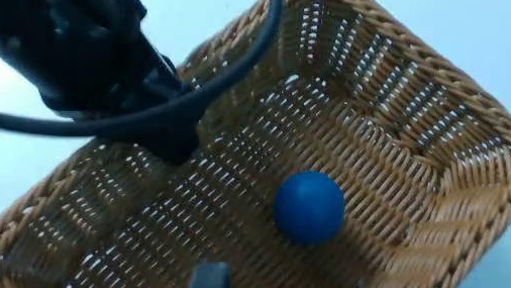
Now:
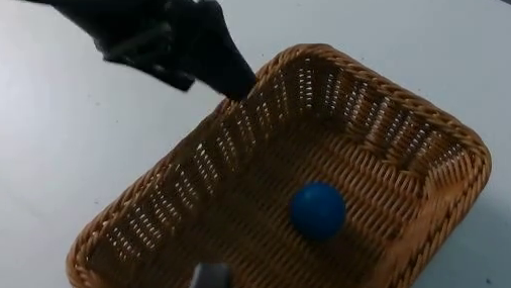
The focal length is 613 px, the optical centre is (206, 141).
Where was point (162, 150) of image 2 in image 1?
hidden
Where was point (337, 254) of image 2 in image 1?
[328, 259]
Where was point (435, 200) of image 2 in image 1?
[458, 204]
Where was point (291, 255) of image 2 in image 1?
[271, 256]
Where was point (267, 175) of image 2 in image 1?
[251, 147]
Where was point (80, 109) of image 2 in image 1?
hidden
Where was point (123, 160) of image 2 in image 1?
hidden
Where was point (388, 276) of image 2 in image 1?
out of view
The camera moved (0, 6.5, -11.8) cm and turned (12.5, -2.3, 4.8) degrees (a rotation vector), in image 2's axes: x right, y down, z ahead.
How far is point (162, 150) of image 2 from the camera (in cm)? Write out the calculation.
In image 1: hidden, so can't triangulate
Depth ~ 56.9 cm
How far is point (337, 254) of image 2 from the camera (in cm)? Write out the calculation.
In image 1: (328, 259)
Lens distortion: small
With the camera's turn undone = (328, 259) rotated by (-12.5, 2.3, -4.8) degrees = (379, 395)
Disparity in y = 395 - 254 = 141 px
Pixels from centre = 395 - 141 = 254 px
Depth = (focal length * move down - pixels from centre * move ahead) / disparity = (613 * 6.5 - 254 * (-11.8)) / 141 = (3984.5 - (-2997.2)) / 141 = 6981.7 / 141 = 49.5 cm
